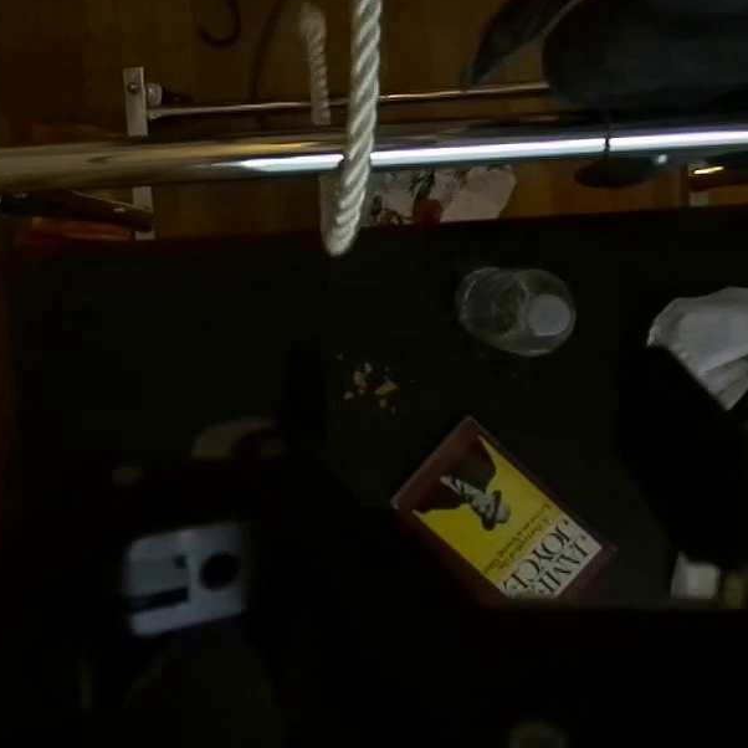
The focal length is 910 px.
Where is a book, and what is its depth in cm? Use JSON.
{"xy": [518, 544], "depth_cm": 85.5}
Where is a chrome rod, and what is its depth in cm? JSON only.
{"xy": [446, 143], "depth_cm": 37.1}
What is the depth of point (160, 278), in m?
0.831
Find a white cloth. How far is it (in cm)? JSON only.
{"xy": [723, 329], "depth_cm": 81.9}
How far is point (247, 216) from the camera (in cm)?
127.7
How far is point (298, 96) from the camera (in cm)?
128.8
